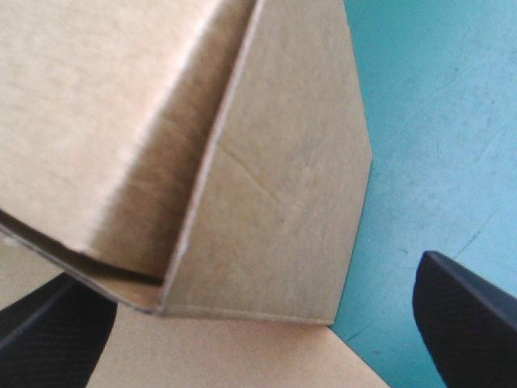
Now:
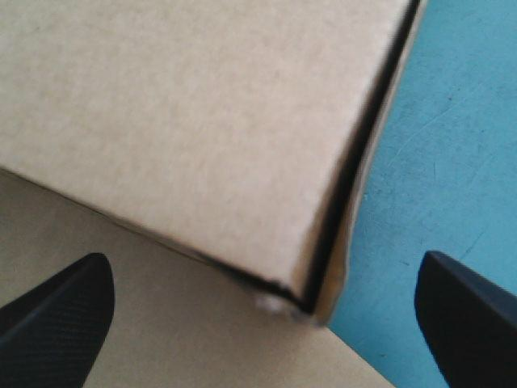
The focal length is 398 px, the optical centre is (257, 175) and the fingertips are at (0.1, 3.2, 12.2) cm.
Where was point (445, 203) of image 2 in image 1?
[449, 183]
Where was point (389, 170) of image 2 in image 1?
[389, 151]
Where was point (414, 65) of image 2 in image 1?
[415, 35]
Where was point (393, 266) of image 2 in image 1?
[391, 255]
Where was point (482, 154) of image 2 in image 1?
[492, 128]
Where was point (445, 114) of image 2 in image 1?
[451, 86]
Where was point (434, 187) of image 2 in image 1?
[437, 167]
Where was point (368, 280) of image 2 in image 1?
[364, 269]
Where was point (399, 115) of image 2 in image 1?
[400, 91]
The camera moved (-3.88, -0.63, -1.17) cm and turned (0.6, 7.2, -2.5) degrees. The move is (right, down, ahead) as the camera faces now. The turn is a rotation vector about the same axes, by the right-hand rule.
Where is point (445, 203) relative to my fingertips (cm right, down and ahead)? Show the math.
Match in image 1: (449, 183)
Lens distortion: small
With the camera's turn undone = (449, 183) rotated by (-0.6, -7.2, 2.5) degrees = (390, 194)
Parallax in x = 390 - 445 = -55 px
Pixels from centre = 390 - 257 = 133 px
Depth = (focal length × move right - pixels from centre × move ahead) / parallax = (398 × (-3.88) - 133 × (-1.17)) / (-55) = (-1544.24 - (-155.61)) / (-55) = -1388.63 / (-55) = 25.2 cm
Right of the camera ≈ 11.7 cm
Down from the camera ≈ 1.8 cm
Offset = (right, down, depth) - fingertips = (11.7, 1.8, 25.2) - (0.1, 3.2, 12.2) = (11.6, -1.4, 13.0) cm
Would the fingertips close on that exact spot? no
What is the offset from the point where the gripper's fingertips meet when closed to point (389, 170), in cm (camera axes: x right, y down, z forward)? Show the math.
Match in image 1: (389, 151)
Lens distortion: small
With the camera's turn undone = (389, 151) rotated by (-0.6, -7.2, 2.5) degrees = (336, 160)
Parallax in x = 336 - 389 = -53 px
Pixels from centre = 336 - 257 = 79 px
Depth = (focal length × move right - pixels from centre × move ahead) / parallax = (398 × (-3.88) - 79 × (-1.17)) / (-53) = (-1544.24 - (-92.43)) / (-53) = -1451.81 / (-53) = 27.4 cm
Right of the camera = (x - centre x) × depth / focal length = (389 - 257) × 27.4 / 398 = 9.1 cm
Down from the camera = (y - centre y) × depth / focal length = (170 - 175) × 27.4 / 398 = -0.3 cm
Offset = (right, down, depth) - fingertips = (9.1, -0.3, 27.4) - (0.1, 3.2, 12.2) = (9.0, -3.5, 15.2) cm
Would the fingertips close on that exact spot? no
